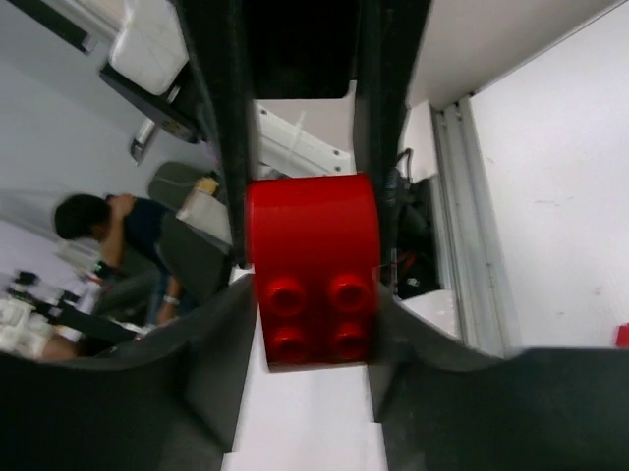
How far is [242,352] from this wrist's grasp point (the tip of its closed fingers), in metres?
0.038

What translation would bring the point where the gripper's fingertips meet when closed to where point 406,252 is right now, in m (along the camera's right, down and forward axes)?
(0.129, 0.010, 0.422)

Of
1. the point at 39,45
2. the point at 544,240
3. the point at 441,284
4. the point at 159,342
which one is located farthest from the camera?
the point at 39,45

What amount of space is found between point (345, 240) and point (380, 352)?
0.095ft

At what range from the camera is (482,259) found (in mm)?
498

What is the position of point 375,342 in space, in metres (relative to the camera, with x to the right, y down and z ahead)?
(0.014, 0.029, 0.103)

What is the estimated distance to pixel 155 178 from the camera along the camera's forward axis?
272.3 cm

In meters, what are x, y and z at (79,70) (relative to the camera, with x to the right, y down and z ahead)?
(-1.502, -1.002, 2.347)

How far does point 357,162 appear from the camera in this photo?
0.418ft

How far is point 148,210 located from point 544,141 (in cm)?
196.8

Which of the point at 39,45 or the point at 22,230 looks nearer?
the point at 39,45

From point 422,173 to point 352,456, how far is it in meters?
0.440

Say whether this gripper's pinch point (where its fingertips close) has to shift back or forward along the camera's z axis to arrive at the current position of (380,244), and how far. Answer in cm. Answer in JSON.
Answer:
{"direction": "back", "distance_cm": 3.9}

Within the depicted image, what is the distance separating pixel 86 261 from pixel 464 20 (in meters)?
2.616

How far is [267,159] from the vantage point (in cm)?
46.3

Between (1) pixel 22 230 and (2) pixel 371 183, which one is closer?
(2) pixel 371 183

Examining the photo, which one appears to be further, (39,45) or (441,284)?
(39,45)

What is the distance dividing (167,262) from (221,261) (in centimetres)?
39.4

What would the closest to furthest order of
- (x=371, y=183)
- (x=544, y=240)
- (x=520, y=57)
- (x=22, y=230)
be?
(x=371, y=183), (x=544, y=240), (x=520, y=57), (x=22, y=230)

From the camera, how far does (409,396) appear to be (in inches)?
2.51

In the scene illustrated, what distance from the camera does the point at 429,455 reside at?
62 mm

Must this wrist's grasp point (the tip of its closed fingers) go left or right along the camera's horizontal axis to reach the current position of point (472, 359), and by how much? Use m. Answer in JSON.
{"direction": "right", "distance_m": 0.033}

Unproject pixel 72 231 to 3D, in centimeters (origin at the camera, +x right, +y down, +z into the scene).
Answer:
(-122.8, -0.8, 187.0)

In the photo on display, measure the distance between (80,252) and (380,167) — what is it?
2840mm

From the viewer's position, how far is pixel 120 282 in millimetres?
2449

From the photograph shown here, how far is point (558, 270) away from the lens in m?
0.415

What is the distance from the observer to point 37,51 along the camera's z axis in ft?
7.398
